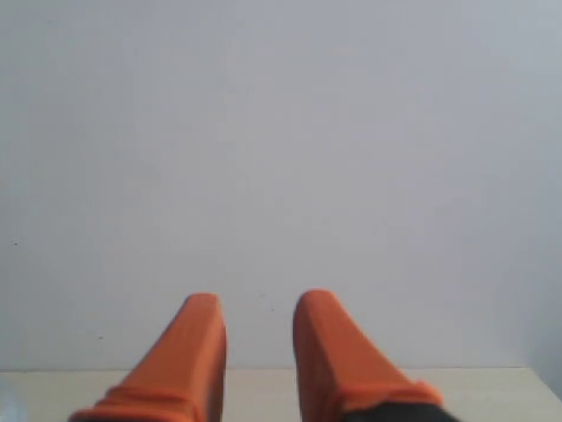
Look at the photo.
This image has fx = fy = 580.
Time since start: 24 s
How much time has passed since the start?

24 seconds

Tell me how far into the scene the plain wall near (x=292, y=93) sits, measured from the camera.

Roughly 24.3 inches.

Which is the closer of the two, point (x=139, y=165) or point (x=510, y=342)?

Point (x=139, y=165).

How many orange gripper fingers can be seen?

There are two orange gripper fingers.

is point (x=232, y=325) closer than 10 inches to the camera

No.

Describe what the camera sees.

Two orange gripper fingers reach up from the bottom of the view, with a gap between them. Behind them is a pale, flat surface along the bottom and a plain grey-white wall filling most of the picture. A pale, see-through-looking shape is partly visible at the lower left edge.

